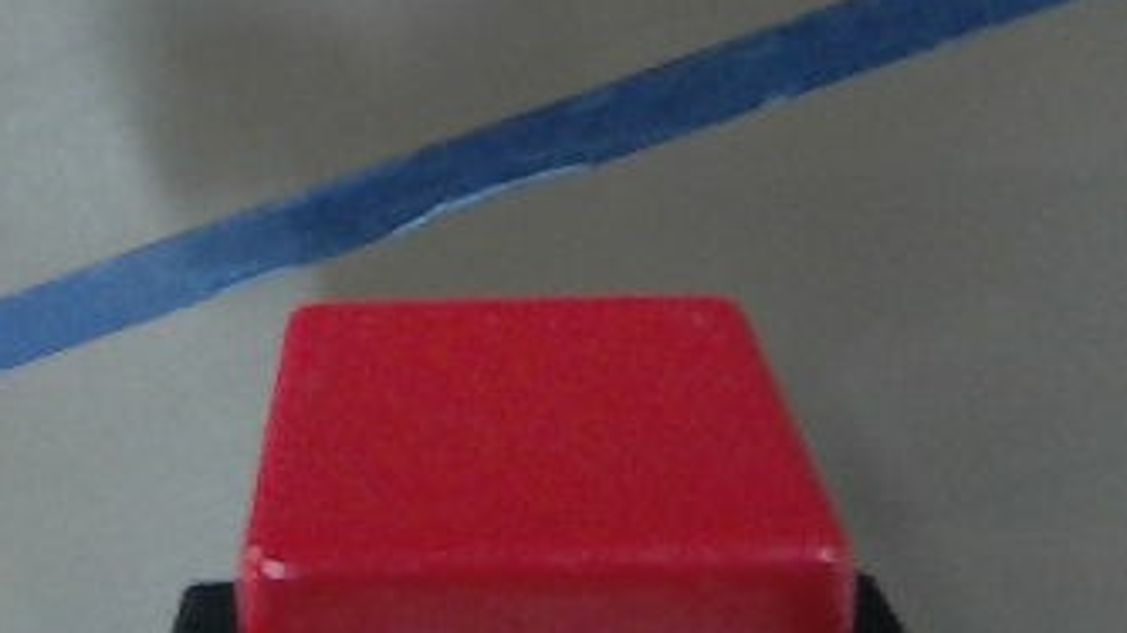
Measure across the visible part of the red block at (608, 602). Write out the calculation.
Real span ~ 5.2 cm
Endpoints: (241, 602), (851, 602)
Span in the image = 851 - 241 = 610 px
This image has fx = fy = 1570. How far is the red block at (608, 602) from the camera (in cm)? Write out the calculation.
Distance from the camera = focal length * real span / span in the image = 1570 * 5.2 / 610 = 13.4 cm
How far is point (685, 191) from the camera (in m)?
0.219
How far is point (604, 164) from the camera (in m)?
0.218
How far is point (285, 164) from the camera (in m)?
0.218
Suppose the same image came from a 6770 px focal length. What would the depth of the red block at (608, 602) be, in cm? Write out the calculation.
Distance from the camera = focal length * real span / span in the image = 6770 * 5.2 / 610 = 57.7 cm
